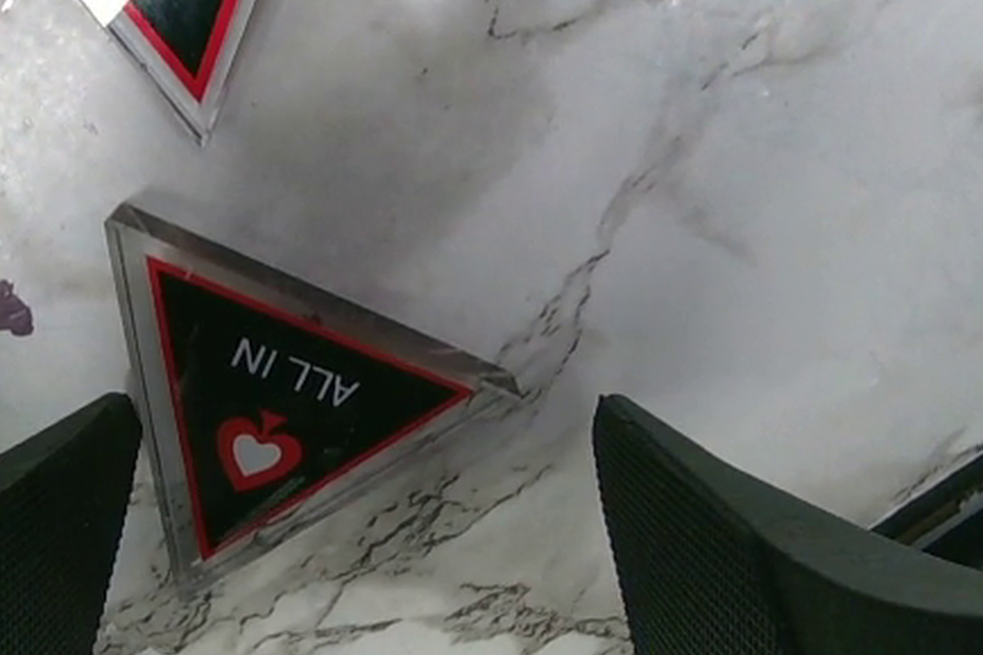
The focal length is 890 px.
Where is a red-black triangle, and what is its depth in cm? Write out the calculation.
Position in the image: (284, 402)
Opposite edges: (175, 408), (409, 364)
Size in pixels = √((409 − 175)² + (408 − 364)²) = 238 px
True size ≈ 3.9 cm
Depth = focal length × true size ÷ size in pixels = 890 × 3.9 ÷ 238 = 14.6 cm
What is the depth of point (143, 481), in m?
0.158
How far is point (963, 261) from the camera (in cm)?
15.2
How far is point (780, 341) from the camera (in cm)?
15.5
